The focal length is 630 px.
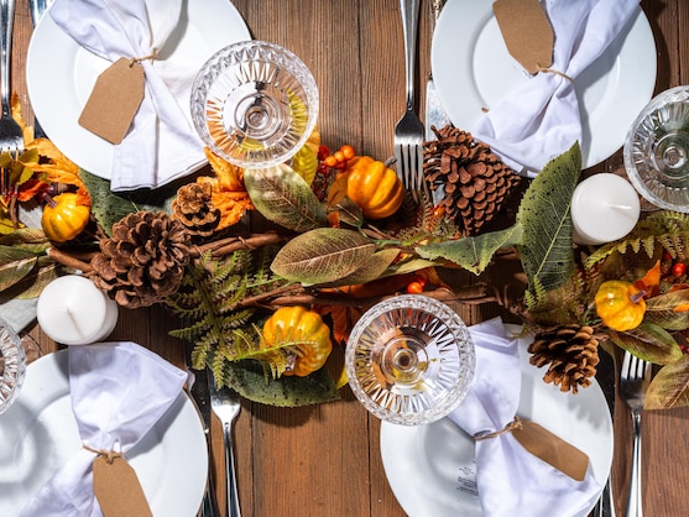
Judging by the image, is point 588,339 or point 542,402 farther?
point 542,402

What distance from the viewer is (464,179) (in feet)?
2.12

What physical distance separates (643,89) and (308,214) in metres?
0.41

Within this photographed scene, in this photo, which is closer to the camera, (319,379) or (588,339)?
(588,339)

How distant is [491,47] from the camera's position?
715 millimetres

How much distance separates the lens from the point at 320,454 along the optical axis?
762mm

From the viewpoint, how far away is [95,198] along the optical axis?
2.27ft

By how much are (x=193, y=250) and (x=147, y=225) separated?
3.1 inches

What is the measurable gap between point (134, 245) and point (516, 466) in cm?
47

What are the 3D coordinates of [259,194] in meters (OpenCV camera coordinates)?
(-0.09, -0.06, 0.64)

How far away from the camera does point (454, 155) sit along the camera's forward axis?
2.12 feet

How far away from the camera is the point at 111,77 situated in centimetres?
69

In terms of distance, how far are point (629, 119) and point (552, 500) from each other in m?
0.44

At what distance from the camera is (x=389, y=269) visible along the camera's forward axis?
2.14 feet

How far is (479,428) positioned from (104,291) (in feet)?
1.41

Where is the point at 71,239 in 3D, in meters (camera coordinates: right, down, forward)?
(-0.30, -0.02, 0.69)

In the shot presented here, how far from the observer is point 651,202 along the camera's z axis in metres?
0.67

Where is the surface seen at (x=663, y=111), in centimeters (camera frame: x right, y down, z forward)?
(34, -16, 68)

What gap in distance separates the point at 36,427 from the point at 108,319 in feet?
0.55

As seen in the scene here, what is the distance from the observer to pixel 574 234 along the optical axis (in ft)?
2.21
